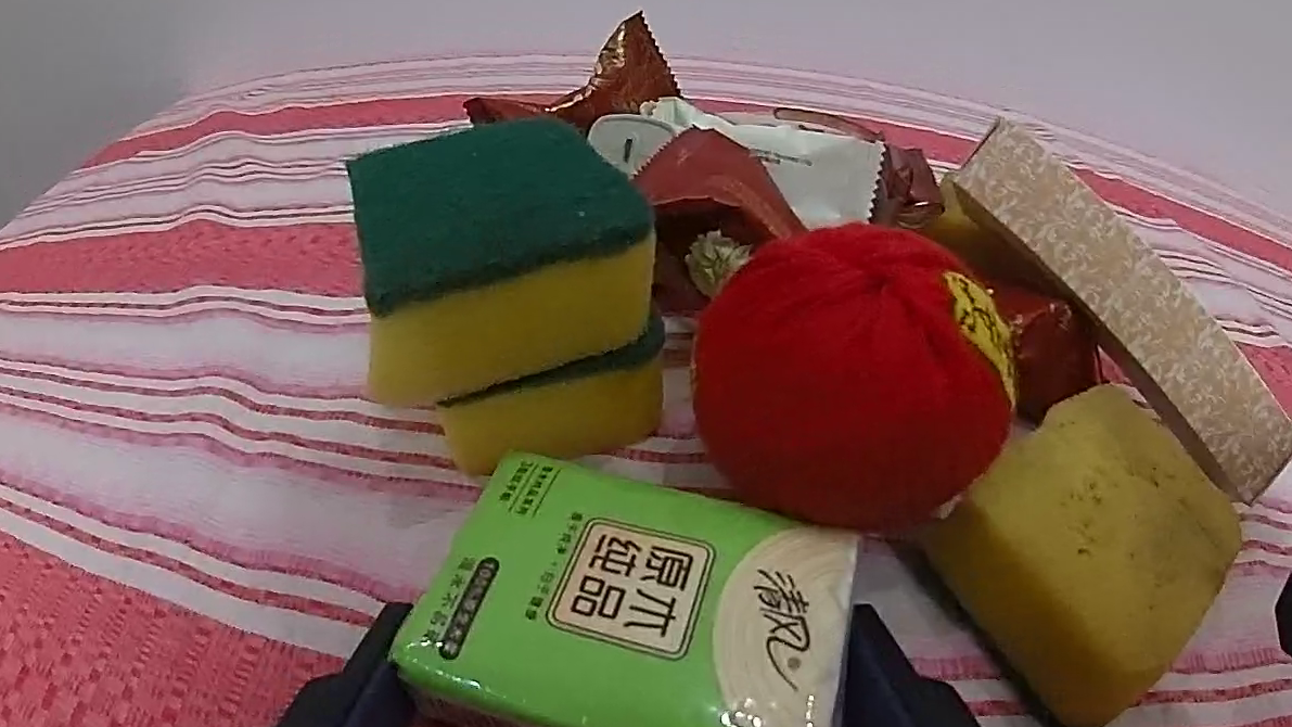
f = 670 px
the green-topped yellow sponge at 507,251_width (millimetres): 47
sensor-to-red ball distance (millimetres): 93
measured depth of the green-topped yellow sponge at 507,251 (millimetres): 103
